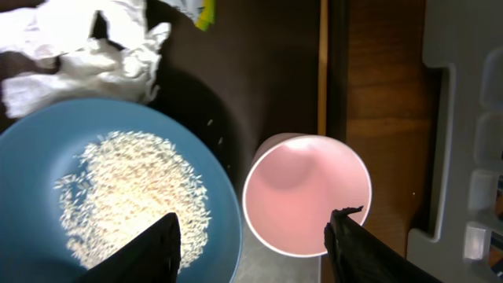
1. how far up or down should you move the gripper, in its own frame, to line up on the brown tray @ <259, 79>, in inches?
up: 1.1
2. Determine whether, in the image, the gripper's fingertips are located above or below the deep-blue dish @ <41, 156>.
below
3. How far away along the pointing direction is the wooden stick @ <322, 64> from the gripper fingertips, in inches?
6.3
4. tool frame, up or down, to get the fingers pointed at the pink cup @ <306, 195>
down
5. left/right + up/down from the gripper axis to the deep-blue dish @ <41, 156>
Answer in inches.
left: 6.7 / down: 1.1
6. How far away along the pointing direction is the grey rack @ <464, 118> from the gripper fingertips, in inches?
4.2
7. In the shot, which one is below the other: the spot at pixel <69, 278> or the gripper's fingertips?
the spot at pixel <69, 278>
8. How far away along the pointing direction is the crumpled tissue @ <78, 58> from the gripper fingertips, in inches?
5.0
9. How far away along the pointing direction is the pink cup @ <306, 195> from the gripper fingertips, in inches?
4.1
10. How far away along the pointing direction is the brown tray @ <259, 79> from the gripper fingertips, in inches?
6.1
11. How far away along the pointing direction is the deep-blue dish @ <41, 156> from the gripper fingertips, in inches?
4.3
